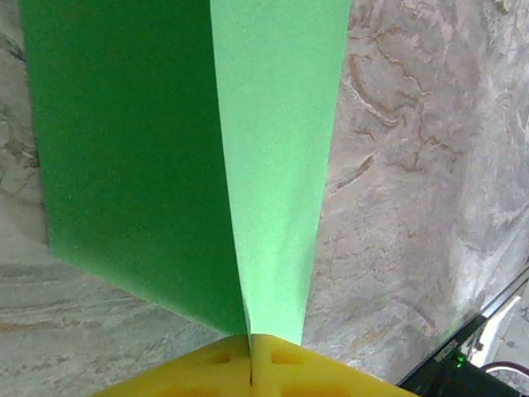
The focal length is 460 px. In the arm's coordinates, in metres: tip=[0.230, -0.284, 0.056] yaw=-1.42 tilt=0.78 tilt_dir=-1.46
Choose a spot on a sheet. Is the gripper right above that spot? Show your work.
Sheet: pixel (179, 87)
Spot straight below the gripper: (134, 270)
Gap right in the picture ~ -0.008 m (measured in the arm's xy plane; from this camera angle, the point appears right of the landing spot)
Gap up in the picture ~ 0.057 m
Picture right, in the arm's axes = (cos(yaw), sin(yaw)) = (cos(-1.42), sin(-1.42)) = (0.150, -0.989)
Picture up, in the arm's axes = (-sin(yaw), cos(yaw)) = (0.989, 0.150)
Move = gap right * picture right + gap up * picture up = -0.008 * (0.150, -0.989) + 0.057 * (0.989, 0.150) = (0.055, 0.016) m
Goal = tip + move = (0.230, -0.284) + (0.055, 0.016) = (0.285, -0.268) m
Length of the move = sqrt(0.055**2 + 0.016**2) = 0.057 m
Lined up (within 0.02 m)? 0.057 >= 0.02, so no
